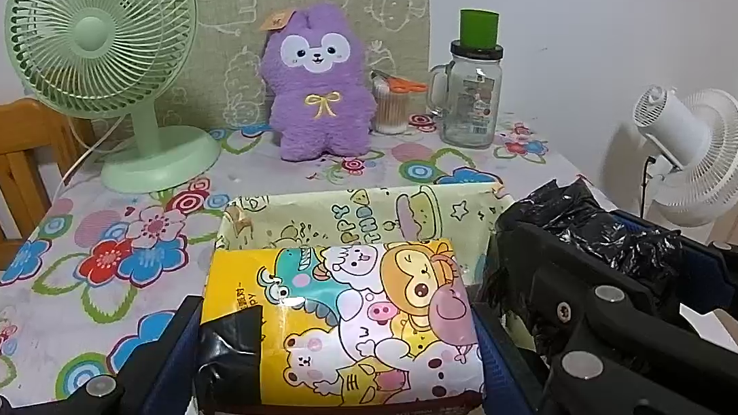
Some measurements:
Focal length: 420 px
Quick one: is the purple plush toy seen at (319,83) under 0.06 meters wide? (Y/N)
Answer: N.
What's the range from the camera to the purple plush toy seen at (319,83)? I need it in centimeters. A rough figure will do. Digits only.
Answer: 51
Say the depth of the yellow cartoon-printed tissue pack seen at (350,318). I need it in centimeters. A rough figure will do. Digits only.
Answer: 10
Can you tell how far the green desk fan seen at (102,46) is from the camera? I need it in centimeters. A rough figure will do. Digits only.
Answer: 34
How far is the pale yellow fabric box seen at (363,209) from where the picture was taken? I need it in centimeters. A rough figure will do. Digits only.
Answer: 28
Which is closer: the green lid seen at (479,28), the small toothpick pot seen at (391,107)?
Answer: green lid
